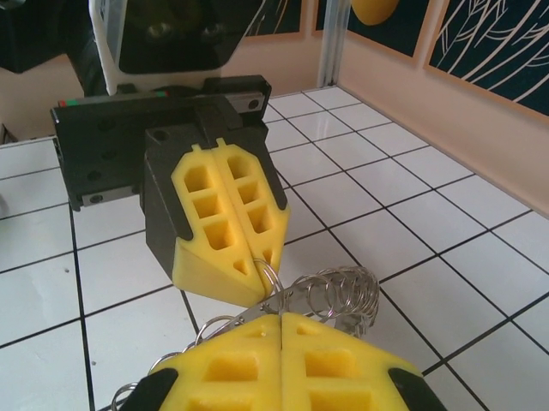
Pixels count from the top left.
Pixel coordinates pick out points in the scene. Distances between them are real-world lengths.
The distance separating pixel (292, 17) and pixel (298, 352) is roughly 83 cm.
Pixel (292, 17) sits 76 cm from the camera.
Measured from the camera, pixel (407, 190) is 52 cm away.
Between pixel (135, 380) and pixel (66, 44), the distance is 27 cm.
